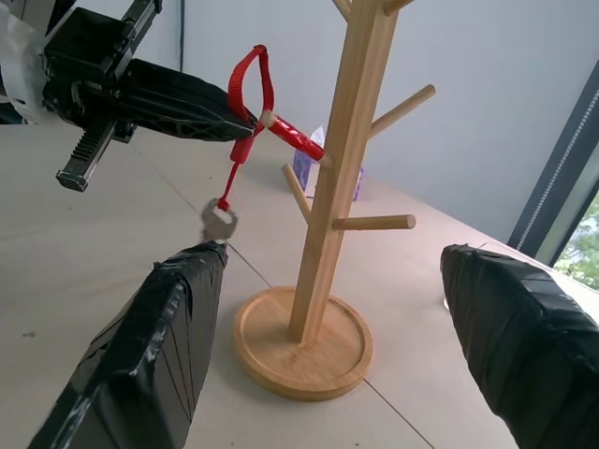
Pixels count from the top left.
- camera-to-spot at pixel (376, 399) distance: 284 mm
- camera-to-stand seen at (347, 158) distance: 216 mm
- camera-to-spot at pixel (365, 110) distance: 210 mm
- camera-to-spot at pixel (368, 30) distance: 190 mm
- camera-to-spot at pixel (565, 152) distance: 765 mm
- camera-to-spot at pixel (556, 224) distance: 821 mm
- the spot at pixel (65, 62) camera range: 170 mm
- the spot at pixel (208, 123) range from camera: 197 mm
